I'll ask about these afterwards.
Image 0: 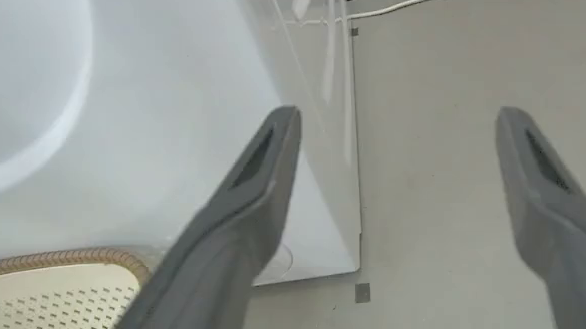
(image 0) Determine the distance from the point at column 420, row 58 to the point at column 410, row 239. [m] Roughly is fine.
0.30

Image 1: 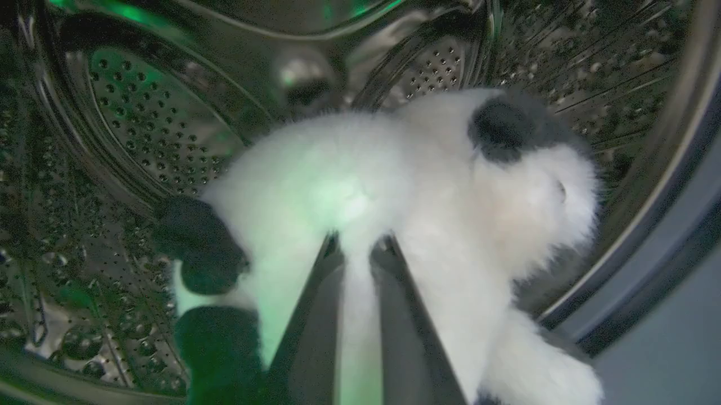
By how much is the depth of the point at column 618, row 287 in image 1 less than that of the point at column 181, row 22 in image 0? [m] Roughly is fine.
0.14

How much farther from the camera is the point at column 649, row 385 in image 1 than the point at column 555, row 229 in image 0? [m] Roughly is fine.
0.05

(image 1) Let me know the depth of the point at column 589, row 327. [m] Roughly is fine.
0.15

